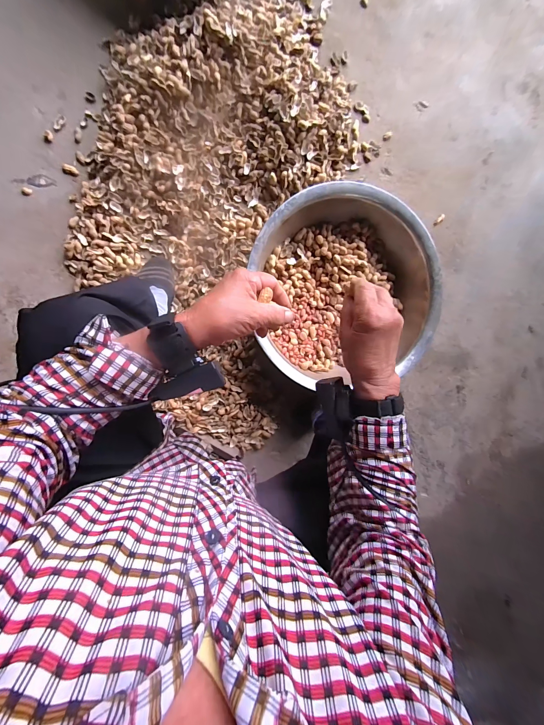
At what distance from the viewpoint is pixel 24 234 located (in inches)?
25.47

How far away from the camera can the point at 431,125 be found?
0.745m

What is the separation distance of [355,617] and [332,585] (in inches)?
1.25

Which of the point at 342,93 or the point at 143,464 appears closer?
the point at 143,464

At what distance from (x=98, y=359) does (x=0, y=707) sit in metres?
0.200

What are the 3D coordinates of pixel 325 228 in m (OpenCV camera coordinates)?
(0.134, -0.337, 0.714)

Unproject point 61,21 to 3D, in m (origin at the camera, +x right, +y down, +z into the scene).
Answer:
(-0.486, -0.786, 0.657)

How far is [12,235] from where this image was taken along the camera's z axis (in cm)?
64.7

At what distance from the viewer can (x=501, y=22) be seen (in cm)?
74.6

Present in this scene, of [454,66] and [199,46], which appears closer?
[199,46]

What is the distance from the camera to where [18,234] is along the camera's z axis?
64.6 centimetres

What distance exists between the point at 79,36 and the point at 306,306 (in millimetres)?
816

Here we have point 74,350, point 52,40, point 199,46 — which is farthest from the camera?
point 52,40

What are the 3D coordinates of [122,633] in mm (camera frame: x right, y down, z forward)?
(-79, 144, 151)

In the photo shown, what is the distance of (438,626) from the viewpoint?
0.793 ft

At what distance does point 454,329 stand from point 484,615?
0.859 m

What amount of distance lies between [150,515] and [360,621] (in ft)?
0.617

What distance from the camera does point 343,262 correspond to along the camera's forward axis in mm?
688

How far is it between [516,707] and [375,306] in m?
1.388

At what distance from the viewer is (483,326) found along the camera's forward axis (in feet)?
2.803

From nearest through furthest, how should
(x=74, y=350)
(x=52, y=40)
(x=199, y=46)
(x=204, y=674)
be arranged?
(x=204, y=674), (x=74, y=350), (x=199, y=46), (x=52, y=40)

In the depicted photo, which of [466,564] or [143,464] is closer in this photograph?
[143,464]

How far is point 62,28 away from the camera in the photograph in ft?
2.162
